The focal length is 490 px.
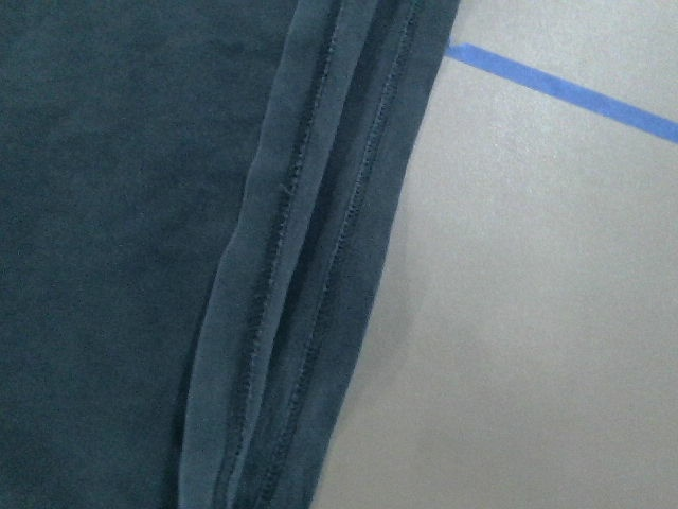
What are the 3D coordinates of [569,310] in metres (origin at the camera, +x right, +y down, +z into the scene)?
(0.099, 0.025, 0.212)

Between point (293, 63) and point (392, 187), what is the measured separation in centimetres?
6.9

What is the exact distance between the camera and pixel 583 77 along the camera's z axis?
23.1cm

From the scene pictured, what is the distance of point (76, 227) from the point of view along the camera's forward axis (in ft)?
0.645

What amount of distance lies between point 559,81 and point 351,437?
0.186 meters

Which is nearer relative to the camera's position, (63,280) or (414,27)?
(63,280)

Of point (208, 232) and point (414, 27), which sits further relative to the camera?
point (414, 27)

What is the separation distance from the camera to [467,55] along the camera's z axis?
0.229m

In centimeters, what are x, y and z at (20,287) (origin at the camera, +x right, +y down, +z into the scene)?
(-12.4, 1.4, 18.9)

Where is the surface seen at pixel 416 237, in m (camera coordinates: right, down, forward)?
(0.033, -0.007, 0.213)

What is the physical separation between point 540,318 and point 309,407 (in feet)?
0.344

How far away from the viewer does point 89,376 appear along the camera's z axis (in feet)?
0.613

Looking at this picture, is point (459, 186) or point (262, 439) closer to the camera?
point (262, 439)

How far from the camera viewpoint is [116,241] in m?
0.196

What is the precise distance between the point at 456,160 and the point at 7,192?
187 mm

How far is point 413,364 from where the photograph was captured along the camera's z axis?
20.3 cm

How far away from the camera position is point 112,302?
0.193 meters

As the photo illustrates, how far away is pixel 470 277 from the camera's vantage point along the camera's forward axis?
21.1 centimetres

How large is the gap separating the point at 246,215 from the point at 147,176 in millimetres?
44

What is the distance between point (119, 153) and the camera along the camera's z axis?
20.2 cm

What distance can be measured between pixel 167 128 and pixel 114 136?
22 mm
